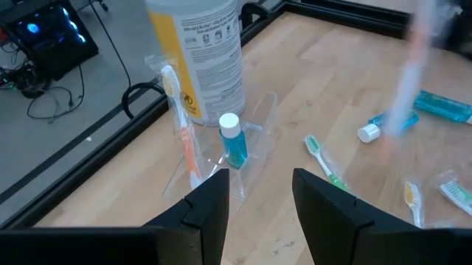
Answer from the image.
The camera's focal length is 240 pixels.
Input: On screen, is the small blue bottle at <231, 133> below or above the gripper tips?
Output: above
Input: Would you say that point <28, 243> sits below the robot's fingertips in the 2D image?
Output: yes
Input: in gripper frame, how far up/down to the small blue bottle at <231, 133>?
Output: down by 1.5 inches
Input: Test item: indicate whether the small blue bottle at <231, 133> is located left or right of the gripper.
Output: left
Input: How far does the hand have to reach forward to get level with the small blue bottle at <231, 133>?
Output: 6.4 inches
